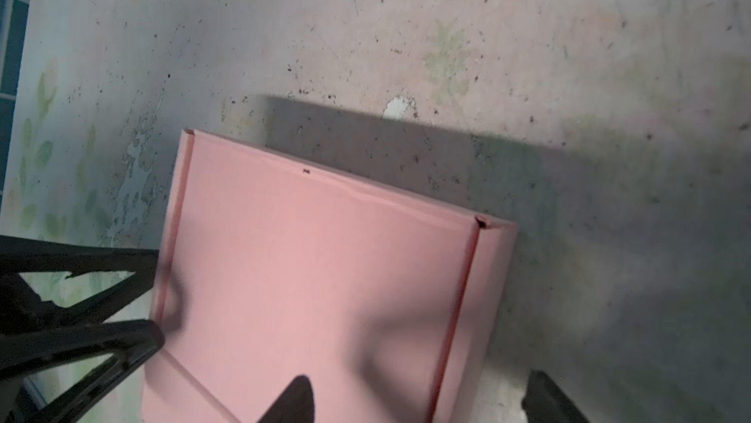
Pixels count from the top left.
**distance gripper fingertips→the pink paper box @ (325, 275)?**
Approximately 4.5 cm.

